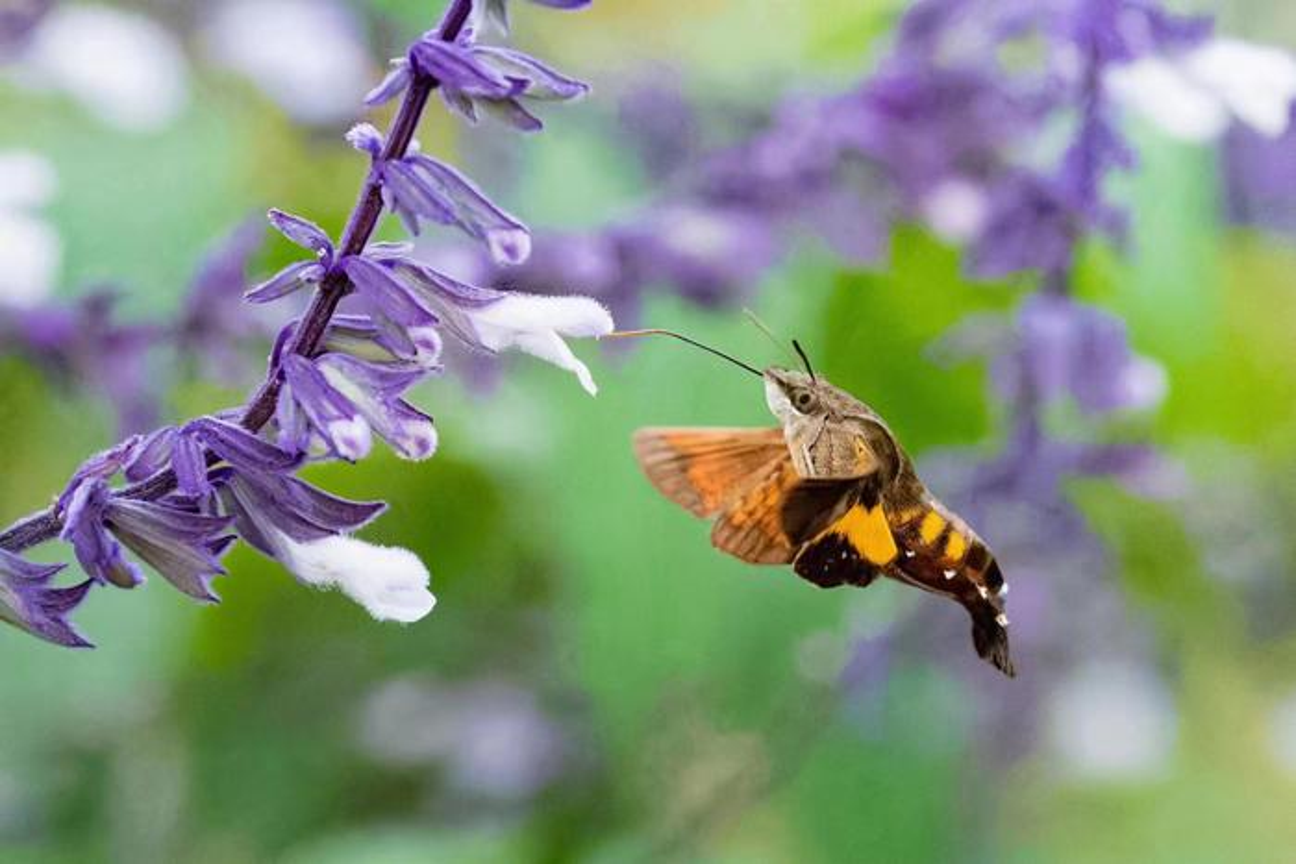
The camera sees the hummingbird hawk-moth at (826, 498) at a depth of 26.2cm.
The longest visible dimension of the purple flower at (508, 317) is 2.2cm.
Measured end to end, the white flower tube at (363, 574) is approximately 1.6cm.
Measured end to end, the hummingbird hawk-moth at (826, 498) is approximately 4.7cm.
